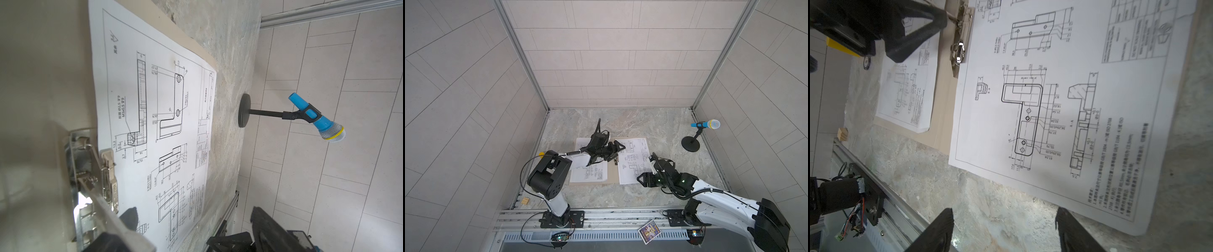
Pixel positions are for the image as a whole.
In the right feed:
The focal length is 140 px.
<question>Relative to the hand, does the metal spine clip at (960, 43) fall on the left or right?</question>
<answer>left</answer>
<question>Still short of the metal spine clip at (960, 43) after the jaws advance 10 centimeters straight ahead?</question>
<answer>yes</answer>
